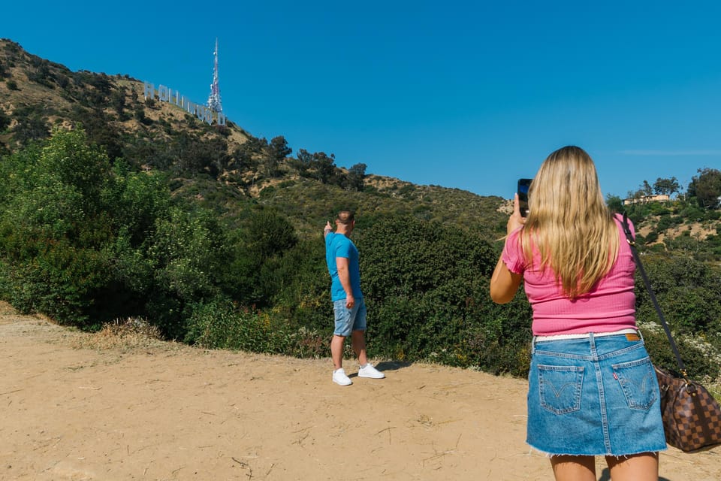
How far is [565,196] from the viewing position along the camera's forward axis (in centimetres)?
183

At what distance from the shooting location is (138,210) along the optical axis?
44.6 ft

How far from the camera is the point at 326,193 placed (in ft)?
146

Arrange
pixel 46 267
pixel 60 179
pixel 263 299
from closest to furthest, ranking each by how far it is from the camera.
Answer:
pixel 46 267 → pixel 60 179 → pixel 263 299

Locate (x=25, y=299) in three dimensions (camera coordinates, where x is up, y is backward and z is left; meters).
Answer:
(-1.12, -9.20, 6.36)

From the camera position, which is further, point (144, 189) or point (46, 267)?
point (144, 189)

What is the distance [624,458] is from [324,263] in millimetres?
11072

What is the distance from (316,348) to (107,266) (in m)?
5.26

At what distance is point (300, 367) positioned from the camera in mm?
5801

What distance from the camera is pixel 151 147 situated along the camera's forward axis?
49.0 meters

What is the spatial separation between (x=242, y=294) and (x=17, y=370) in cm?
1020

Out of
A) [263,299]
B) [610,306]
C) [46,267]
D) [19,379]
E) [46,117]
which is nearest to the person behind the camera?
[610,306]

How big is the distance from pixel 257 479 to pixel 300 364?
8.75 feet

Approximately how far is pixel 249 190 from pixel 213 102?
1186 inches

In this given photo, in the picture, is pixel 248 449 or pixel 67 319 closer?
pixel 248 449

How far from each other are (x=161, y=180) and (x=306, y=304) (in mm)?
7479

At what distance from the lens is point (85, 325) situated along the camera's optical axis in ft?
31.3

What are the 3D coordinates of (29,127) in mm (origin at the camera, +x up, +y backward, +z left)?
(9568, -41000, 28005)

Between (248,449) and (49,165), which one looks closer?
(248,449)

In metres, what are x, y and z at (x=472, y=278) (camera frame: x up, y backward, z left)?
(-0.74, -9.51, -2.19)

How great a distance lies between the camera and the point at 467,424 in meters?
4.23

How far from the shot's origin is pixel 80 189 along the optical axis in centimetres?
1231

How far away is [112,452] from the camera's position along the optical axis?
144 inches
